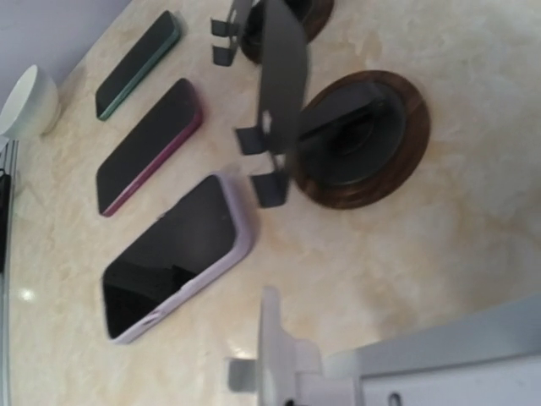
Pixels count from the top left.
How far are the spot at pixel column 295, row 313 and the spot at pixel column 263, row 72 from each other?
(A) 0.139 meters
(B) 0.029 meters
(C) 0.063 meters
(A)
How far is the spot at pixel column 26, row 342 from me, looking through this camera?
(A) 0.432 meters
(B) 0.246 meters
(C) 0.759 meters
(A)
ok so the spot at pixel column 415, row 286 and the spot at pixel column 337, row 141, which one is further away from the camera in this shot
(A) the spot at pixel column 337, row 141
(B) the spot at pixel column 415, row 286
(A)
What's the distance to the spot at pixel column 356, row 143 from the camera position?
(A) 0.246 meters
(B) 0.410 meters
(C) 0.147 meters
(A)
